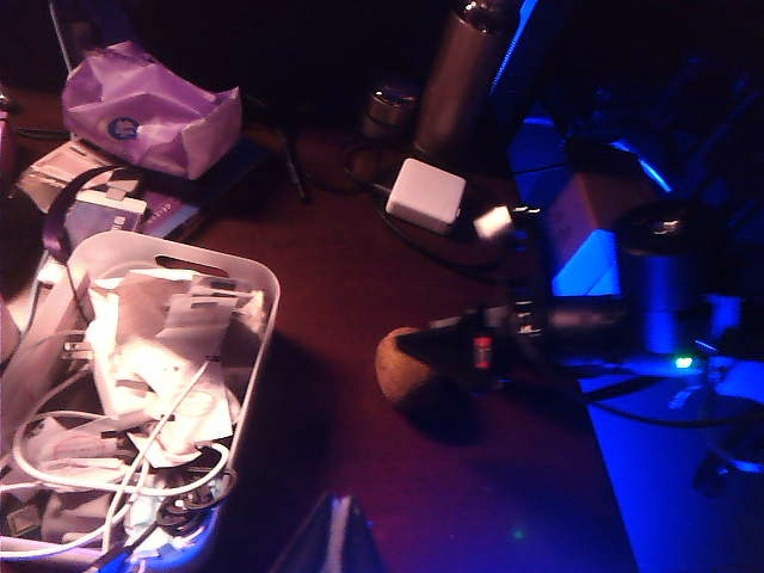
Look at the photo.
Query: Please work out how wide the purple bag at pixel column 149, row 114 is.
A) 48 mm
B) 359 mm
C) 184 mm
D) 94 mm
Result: D
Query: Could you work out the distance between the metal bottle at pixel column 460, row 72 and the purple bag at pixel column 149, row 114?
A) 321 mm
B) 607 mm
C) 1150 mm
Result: A
